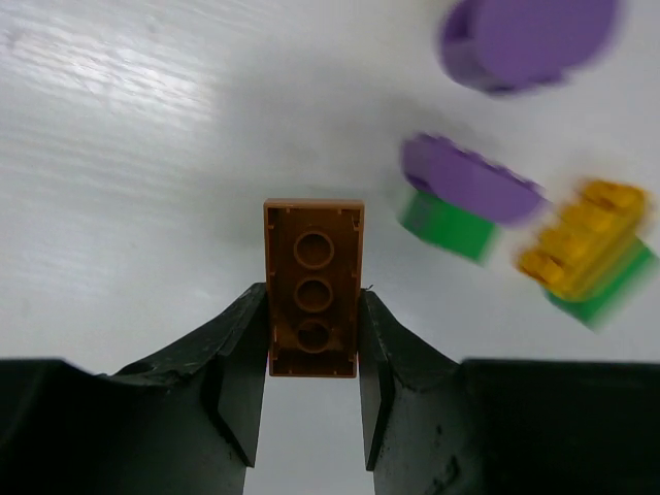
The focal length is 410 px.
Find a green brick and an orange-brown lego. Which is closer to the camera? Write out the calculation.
Green brick: pixel (440, 224), depth: about 16.8 cm
Orange-brown lego: pixel (312, 234), depth: about 13.3 cm
Compare the depths: 13.3 < 16.8
Answer: orange-brown lego
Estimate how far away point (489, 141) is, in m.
0.192
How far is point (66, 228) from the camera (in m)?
0.172
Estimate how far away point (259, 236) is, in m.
0.188
